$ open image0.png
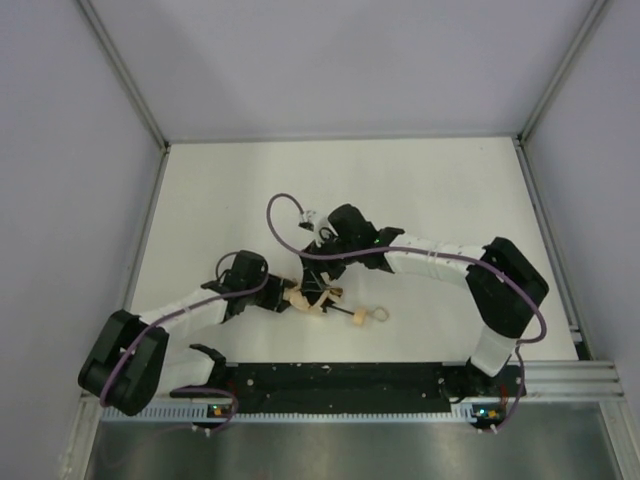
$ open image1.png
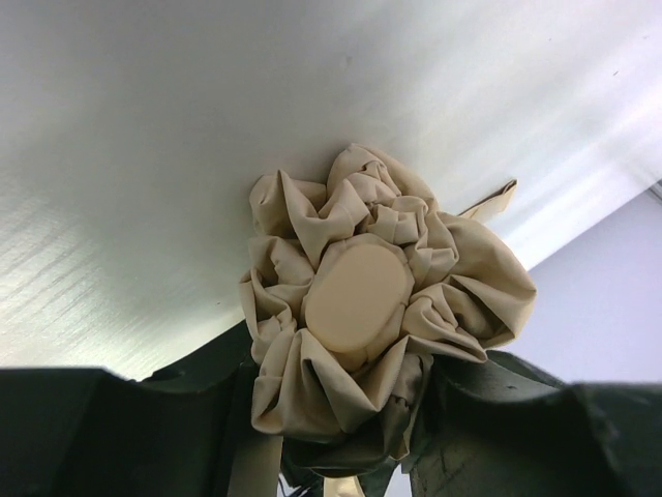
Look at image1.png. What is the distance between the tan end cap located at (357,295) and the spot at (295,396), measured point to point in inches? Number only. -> 0.9
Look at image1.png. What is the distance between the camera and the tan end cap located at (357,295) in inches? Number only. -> 3.2
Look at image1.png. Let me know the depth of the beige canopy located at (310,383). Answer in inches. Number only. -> 3.0
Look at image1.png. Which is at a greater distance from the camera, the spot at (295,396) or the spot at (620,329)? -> spot at (620,329)
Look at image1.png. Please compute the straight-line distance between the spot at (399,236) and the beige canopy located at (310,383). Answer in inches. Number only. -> 1.4
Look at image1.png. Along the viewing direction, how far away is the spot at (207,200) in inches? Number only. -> 3.5
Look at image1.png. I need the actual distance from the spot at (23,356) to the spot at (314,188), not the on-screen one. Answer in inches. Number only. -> 3.2
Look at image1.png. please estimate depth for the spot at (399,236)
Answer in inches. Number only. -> 3.5
